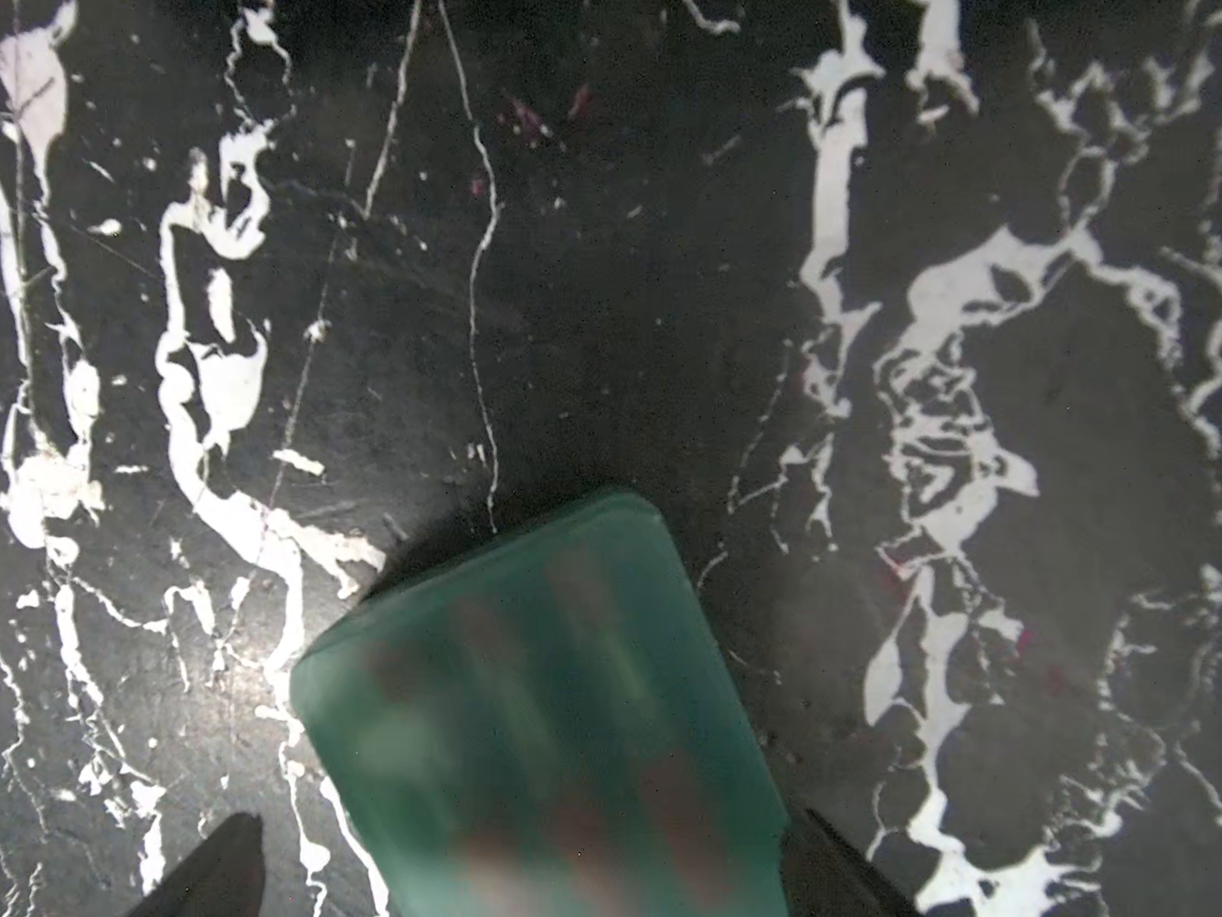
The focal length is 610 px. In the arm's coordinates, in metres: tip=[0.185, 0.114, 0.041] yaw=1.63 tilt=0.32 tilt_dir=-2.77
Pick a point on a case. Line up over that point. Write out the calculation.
Case: pixel (547, 745)
Where the gripper would land: (533, 812)
Gap right in the picture ≈ 0.002 m
Gap up in the picture ≈ 0.012 m
Picture right, in the arm's axes = (cos(yaw), sin(yaw)) = (cos(1.63), sin(1.63)) = (-0.059, 0.998)
Picture up, in the arm's axes = (-sin(yaw), cos(yaw)) = (-0.998, -0.059)
Move = gap right * picture right + gap up * picture up = 0.002 * (-0.059, 0.998) + 0.012 * (-0.998, -0.059) = (-0.012, 0.001) m
New position = tip + move = (0.185, 0.114) + (-0.012, 0.001) = (0.173, 0.115) m
Distance to move = sqrt((-0.012)^2 + 0.001^2) = 0.012 m
Already lined up (within 0.02 m)? 0.012 < 0.02, so yes
